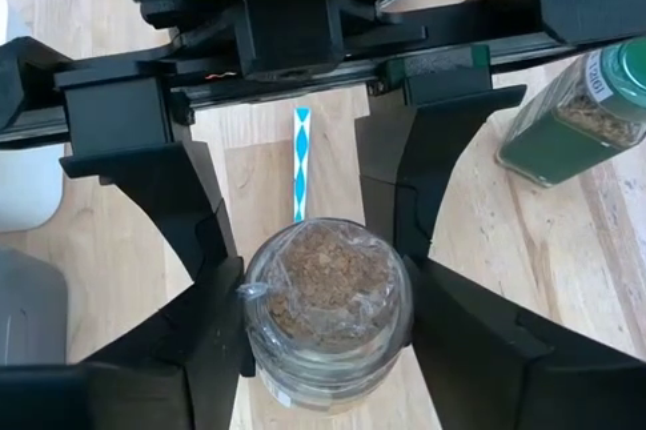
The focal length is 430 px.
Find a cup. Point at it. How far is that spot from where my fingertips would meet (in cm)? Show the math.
Where the fingertips would meet: pixel (320, 270), depth ≈ 11.0 cm
Cup: pixel (329, 289), depth ≈ 9.9 cm
Ahead = object depth - fingertip depth = 9.9 - 11.0 = -1.1 cm
Right of the fingertips ≈ 0.1 cm
Down from the fingertips ≈ 0.3 cm
Total distance = sqrt(ahead^2 + right^2 + down^2) = sqrt((-1.1)^2 + 0.1^2 + 0.3^2) = 1.1 cm
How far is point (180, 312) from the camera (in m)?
0.074
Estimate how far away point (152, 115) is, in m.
0.099
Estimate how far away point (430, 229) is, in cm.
12.0
